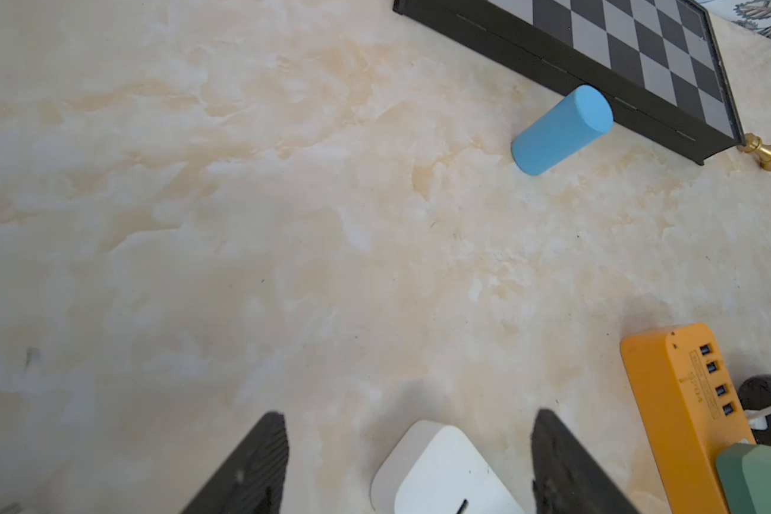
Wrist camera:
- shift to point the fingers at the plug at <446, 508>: right by 13 millimetres, then down by 77 millimetres
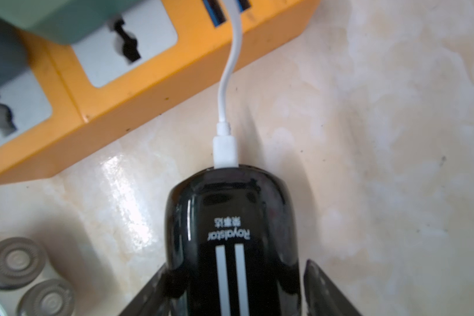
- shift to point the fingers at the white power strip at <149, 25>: left by 32 millimetres, then up by 97 millimetres
